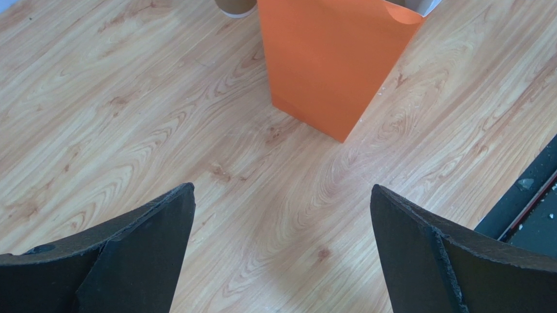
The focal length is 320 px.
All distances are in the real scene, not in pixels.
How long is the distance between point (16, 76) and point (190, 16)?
0.27 metres

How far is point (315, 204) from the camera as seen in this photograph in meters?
0.41

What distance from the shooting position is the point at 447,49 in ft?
1.49

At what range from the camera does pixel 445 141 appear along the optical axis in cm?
42.5

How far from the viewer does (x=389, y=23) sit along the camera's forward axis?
182 mm

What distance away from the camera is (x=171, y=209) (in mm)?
118

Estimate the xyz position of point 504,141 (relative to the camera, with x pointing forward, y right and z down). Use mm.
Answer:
(423, 311, -21)

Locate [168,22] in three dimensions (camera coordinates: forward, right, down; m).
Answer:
(0.472, -0.166, -0.202)

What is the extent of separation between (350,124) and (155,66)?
0.975 feet

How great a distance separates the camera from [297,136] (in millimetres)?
431

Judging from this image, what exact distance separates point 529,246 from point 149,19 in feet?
2.01

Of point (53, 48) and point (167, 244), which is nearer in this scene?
point (167, 244)

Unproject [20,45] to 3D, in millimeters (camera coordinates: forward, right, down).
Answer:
(470, -386, -166)

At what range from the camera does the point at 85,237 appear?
85 mm

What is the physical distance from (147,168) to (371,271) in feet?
1.06

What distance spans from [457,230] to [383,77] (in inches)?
6.55

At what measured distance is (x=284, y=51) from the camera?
27.6 cm

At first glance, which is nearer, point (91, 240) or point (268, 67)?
point (91, 240)

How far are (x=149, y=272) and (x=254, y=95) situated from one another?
0.37 metres

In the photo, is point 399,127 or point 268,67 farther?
point 399,127

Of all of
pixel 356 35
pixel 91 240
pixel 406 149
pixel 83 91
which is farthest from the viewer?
pixel 83 91

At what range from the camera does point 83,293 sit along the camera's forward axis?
6.8 centimetres

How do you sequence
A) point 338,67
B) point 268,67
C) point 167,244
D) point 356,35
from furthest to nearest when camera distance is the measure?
point 268,67, point 338,67, point 356,35, point 167,244
